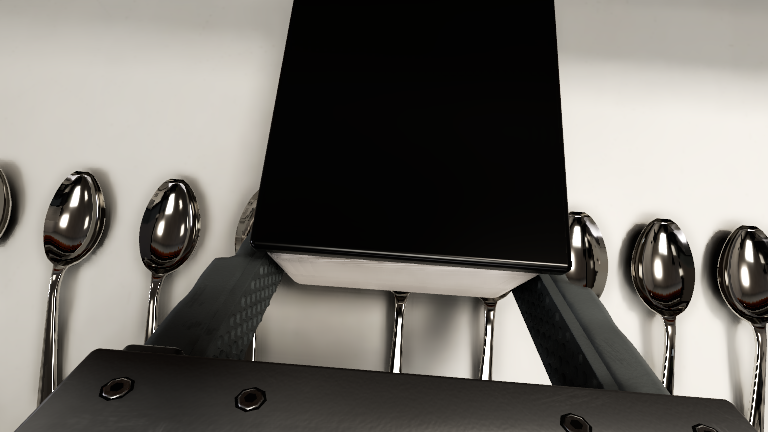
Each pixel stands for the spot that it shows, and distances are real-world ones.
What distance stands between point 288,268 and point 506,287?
0.238ft

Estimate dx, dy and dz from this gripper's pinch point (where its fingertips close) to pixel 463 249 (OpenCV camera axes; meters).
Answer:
(0.015, -0.006, -0.047)

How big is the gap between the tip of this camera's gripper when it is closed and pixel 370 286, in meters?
0.016

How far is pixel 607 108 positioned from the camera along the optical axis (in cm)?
22.5

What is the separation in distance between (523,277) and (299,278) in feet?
0.253

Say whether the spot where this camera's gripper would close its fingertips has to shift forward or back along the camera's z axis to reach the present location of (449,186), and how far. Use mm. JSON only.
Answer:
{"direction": "back", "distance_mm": 42}

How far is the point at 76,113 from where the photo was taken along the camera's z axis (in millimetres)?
222

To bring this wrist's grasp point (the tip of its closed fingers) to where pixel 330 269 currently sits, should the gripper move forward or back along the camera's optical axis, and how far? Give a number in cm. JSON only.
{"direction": "back", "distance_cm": 2.6}

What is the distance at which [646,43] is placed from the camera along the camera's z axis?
0.758 ft

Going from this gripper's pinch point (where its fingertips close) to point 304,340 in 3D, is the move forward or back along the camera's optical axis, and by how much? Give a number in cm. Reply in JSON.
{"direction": "forward", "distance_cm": 4.0}

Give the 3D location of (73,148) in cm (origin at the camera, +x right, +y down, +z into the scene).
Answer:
(-15.7, -3.4, 21.9)

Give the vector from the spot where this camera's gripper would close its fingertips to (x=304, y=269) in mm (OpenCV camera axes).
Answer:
(-32, 2, -23)

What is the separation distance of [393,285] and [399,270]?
2.7cm

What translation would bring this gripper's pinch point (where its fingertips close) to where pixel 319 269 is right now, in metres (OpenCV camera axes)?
(-0.027, 0.002, -0.025)

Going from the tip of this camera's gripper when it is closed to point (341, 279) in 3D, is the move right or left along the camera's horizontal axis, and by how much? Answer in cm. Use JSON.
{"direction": "left", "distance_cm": 2.1}

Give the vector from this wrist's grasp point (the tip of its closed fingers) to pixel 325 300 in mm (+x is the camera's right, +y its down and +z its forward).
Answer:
(-34, 25, 44)

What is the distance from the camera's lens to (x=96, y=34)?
0.230 metres

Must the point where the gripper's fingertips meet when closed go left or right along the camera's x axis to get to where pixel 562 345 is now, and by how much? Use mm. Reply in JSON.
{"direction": "right", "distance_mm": 41}

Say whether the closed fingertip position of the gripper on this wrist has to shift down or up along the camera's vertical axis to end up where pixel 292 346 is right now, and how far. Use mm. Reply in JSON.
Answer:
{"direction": "down", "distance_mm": 46}

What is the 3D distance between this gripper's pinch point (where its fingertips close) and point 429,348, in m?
0.064
